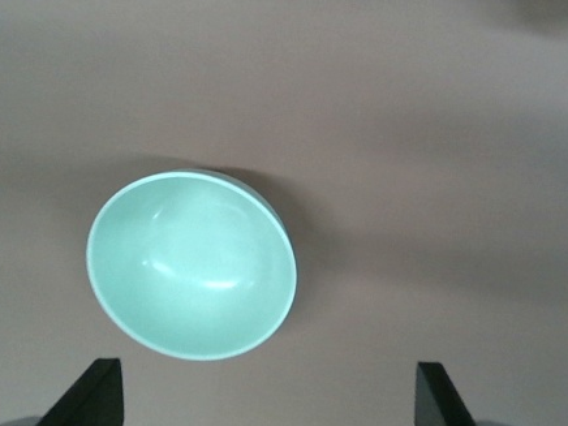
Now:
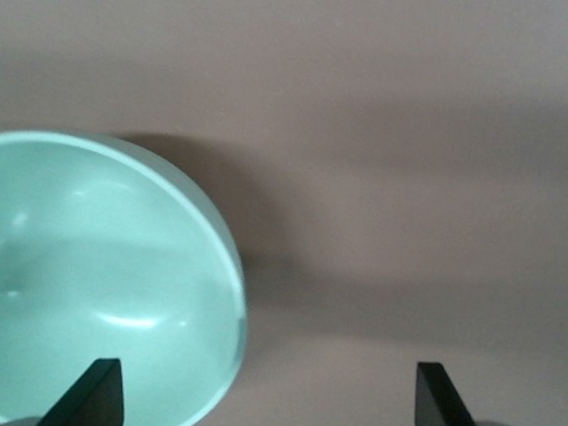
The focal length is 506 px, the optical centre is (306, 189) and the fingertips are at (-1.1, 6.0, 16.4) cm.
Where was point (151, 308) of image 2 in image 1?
[232, 274]
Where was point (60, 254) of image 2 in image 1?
[179, 239]
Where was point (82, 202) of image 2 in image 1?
[194, 206]
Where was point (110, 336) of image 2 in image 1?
[204, 292]
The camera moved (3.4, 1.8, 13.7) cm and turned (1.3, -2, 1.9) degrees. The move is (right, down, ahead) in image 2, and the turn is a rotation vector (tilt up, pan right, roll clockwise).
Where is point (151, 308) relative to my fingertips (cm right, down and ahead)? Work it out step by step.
Same point in image 1: (232, 274)
Lens distortion: small
Corrected for the turn = (232, 274) rotated by (-1.3, 2, -1.9) degrees = (253, 288)
Parallax in x = 253 - 151 = 102 px
Pixels from centre = 253 - 306 = -53 px
Depth = (focal length * move right - pixels from centre * move ahead) / parallax = (506 * 3.4 - (-53) * 13.7) / 102 = (1720.4 - (-726.1)) / 102 = 2446.5 / 102 = 24.0 cm
Right of the camera = (x - centre x) * depth / focal length = (151 - 306) * 24.0 / 506 = -7.4 cm
Down from the camera = (y - centre y) * depth / focal length = (308 - 189) * 24.0 / 506 = 5.6 cm
From the fingertips = (right, down, depth) - fingertips = (-7.4, 5.6, 24.0) - (-1.1, 6.0, 16.4) = (-6.3, -0.4, 7.6) cm
If I closed now, would that point be between the fingertips? no
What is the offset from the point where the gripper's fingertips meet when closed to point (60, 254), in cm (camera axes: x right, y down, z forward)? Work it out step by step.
Same point in image 1: (179, 239)
Lens distortion: small
Corrected for the turn = (179, 239) rotated by (-1.3, 2, -1.9) degrees = (199, 254)
Parallax in x = 199 - 60 = 139 px
Pixels from centre = 199 - 306 = -107 px
Depth = (focal length * move right - pixels from centre * move ahead) / parallax = (506 * 3.4 - (-107) * 13.7) / 139 = (1720.4 - (-1465.9)) / 139 = 3186.3 / 139 = 22.9 cm
Right of the camera = (x - centre x) * depth / focal length = (60 - 306) * 22.9 / 506 = -11.1 cm
Down from the camera = (y - centre y) * depth / focal length = (254 - 189) * 22.9 / 506 = 2.9 cm
From the fingertips = (right, down, depth) - fingertips = (-11.1, 2.9, 22.9) - (-1.1, 6.0, 16.4) = (-10.0, -3.1, 6.5) cm
If I closed now, would that point be between the fingertips? no
